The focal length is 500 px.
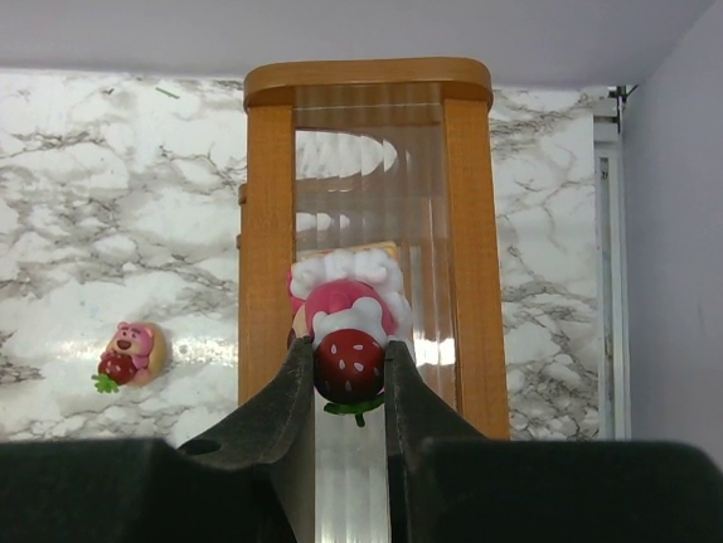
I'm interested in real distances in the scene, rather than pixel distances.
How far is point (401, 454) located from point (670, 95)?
1.774ft

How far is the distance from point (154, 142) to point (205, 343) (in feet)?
0.735

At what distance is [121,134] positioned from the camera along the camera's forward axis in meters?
0.542

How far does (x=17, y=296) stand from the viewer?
0.516m

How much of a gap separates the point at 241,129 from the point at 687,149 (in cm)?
43.9

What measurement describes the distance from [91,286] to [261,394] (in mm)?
490

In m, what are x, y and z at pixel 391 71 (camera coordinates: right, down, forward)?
(0.012, -0.081, 0.203)

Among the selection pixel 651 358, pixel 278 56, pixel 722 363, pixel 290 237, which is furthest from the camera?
pixel 278 56

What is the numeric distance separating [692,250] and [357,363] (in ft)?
1.375

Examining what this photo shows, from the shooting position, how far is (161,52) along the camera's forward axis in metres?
0.521

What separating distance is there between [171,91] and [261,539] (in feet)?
1.879

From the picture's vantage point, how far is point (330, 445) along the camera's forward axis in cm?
20.0

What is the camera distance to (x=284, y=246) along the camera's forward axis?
20.8cm

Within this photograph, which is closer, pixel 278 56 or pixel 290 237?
pixel 290 237

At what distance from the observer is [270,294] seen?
0.674 feet

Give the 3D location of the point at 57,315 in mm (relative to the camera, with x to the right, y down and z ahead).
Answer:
(-312, 45, 511)

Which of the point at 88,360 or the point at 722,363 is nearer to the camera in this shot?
the point at 722,363

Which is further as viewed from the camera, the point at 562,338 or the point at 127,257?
the point at 127,257

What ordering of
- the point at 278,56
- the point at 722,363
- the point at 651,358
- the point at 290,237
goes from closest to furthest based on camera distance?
the point at 290,237 < the point at 722,363 < the point at 651,358 < the point at 278,56

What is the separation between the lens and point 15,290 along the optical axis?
0.517 m

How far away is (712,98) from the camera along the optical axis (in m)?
0.413

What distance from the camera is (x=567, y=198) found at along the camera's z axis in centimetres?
50.8

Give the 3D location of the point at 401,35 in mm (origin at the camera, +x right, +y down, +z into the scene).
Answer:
(38, -225, 477)
